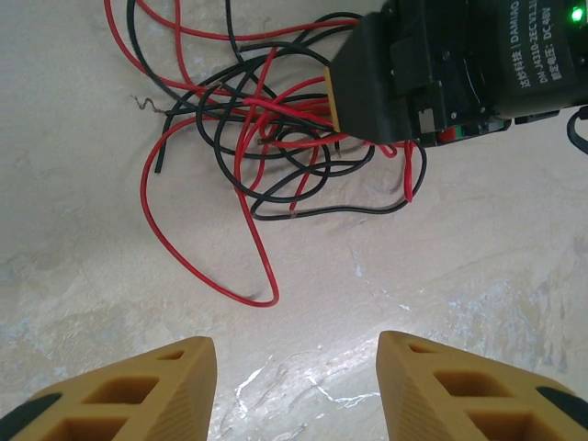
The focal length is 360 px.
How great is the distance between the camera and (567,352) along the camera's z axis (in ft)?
0.947

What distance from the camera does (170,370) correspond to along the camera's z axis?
0.238 feet

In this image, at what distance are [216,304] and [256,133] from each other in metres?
0.112

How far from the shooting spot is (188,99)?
226 millimetres

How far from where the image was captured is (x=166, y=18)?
22.6cm

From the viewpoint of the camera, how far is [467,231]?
0.896 feet

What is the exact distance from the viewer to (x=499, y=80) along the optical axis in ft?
0.431

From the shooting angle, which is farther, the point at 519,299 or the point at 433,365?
the point at 519,299

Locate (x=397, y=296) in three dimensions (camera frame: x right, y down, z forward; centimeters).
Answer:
(7.6, 5.5, 25.3)

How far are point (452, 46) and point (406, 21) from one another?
0.020 metres

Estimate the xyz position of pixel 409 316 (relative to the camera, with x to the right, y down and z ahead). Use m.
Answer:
(0.085, 0.070, 0.254)

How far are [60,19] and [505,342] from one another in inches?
14.79

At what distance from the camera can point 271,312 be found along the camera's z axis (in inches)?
8.98

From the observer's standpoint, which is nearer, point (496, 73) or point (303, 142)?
point (496, 73)

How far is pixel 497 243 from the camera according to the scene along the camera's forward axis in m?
0.280

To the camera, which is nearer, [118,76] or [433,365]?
[433,365]

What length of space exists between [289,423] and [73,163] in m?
0.205
